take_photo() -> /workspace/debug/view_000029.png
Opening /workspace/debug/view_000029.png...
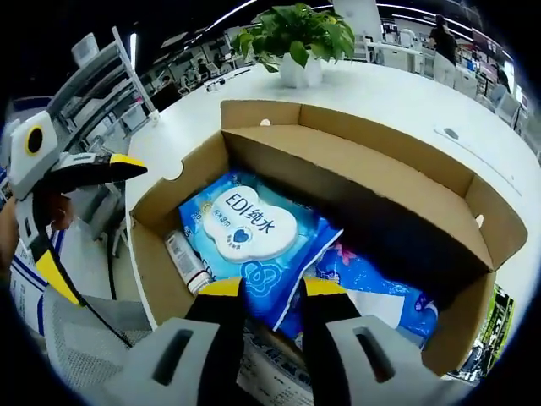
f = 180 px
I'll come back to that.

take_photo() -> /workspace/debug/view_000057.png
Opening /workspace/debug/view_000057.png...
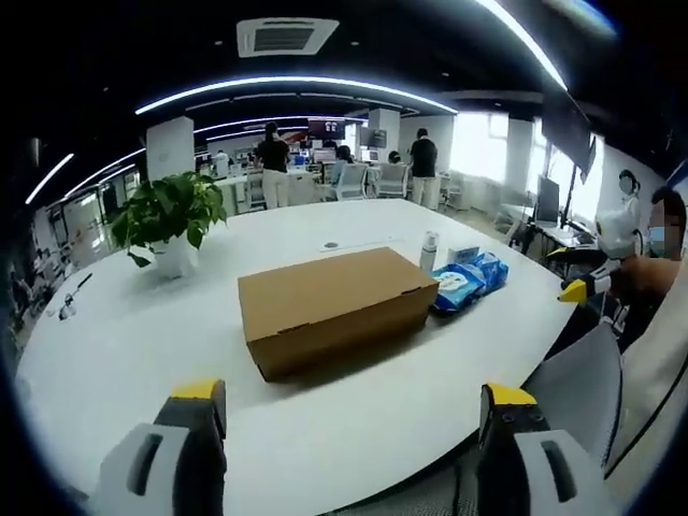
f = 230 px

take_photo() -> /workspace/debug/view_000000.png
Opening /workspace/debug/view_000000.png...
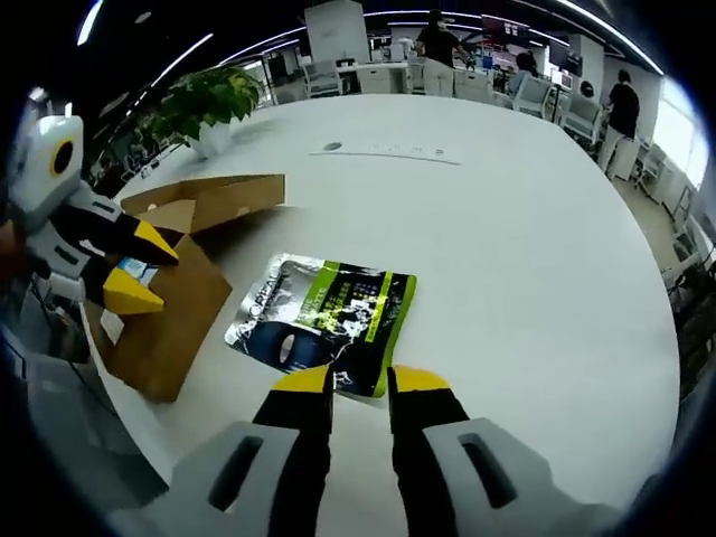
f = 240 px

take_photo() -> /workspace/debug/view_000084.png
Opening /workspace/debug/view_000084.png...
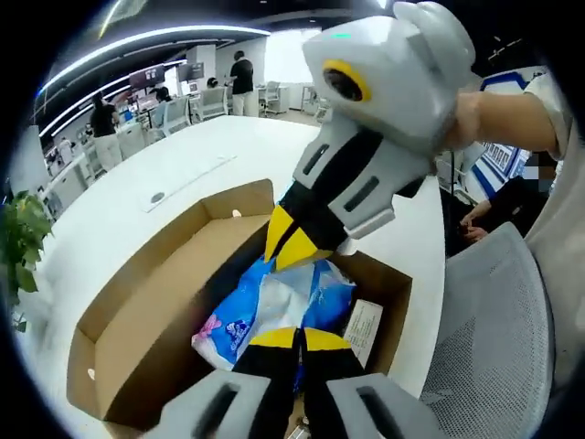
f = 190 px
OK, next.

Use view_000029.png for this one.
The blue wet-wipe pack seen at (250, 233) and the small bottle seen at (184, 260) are 8.3 cm apart.
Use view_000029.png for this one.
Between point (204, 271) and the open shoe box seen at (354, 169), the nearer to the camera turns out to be the open shoe box seen at (354, 169).
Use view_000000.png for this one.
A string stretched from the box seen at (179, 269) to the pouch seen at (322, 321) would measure 14.2 cm.
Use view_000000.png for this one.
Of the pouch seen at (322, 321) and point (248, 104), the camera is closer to the pouch seen at (322, 321).
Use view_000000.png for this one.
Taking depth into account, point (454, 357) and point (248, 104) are 75.0 cm apart.
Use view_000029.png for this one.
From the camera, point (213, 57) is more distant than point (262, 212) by 410.3 cm.
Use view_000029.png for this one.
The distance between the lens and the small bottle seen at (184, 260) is 16.8 cm.
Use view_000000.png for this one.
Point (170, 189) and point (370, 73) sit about 294.5 cm from each other.
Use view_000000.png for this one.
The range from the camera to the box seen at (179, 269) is 16.8 cm.
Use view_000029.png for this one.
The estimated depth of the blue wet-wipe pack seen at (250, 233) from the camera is 15.5 cm.
